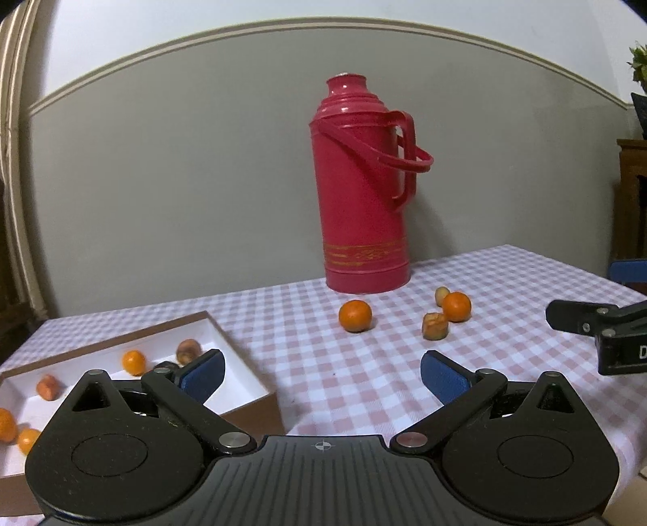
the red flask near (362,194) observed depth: 43.8cm.
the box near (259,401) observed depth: 19.6cm.
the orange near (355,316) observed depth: 35.6cm.
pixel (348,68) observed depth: 51.2cm.
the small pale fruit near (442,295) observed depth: 39.0cm.
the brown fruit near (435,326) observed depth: 31.9cm.
